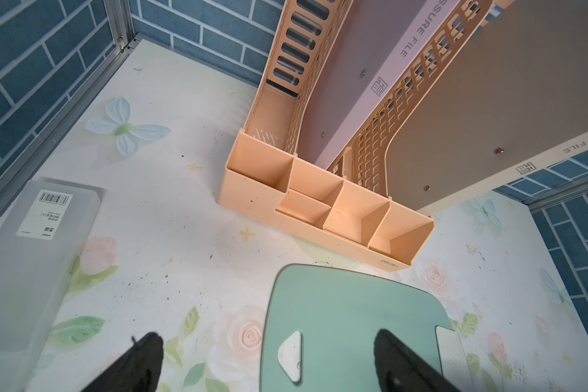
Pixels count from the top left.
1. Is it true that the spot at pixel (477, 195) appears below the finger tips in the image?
no
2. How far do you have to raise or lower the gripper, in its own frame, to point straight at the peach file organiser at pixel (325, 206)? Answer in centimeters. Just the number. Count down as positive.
5.5
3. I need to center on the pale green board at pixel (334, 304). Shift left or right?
right
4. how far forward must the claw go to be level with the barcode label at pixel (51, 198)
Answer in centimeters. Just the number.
17.8
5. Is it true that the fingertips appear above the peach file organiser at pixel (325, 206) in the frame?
no
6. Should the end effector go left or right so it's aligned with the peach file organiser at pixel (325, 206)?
right
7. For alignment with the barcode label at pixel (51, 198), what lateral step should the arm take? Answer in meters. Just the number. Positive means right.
-0.257
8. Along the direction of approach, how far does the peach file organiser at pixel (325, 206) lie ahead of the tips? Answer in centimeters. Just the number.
22.9
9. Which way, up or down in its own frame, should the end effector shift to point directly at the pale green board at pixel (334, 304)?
down
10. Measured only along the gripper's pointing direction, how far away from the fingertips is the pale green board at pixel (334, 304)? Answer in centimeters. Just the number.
17.8
